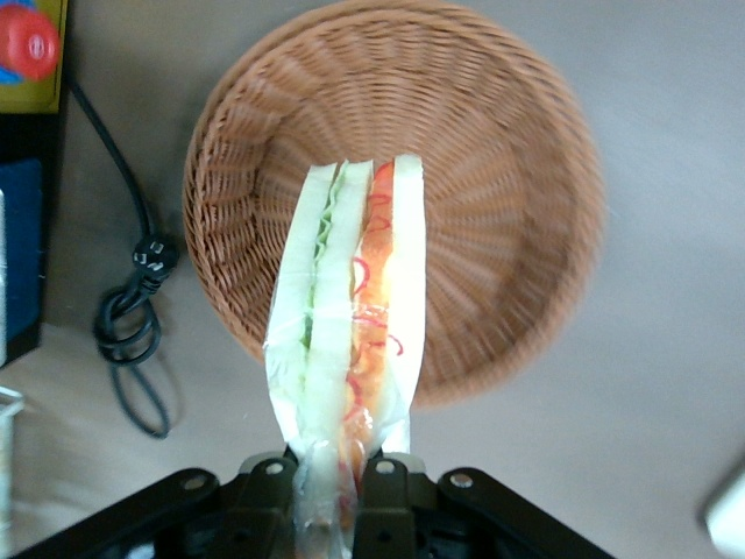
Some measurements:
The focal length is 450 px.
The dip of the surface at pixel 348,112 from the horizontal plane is 3°.
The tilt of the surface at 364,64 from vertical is 32°.
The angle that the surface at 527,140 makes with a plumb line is 32°.
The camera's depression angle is 69°.
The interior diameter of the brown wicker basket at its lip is 266 mm.
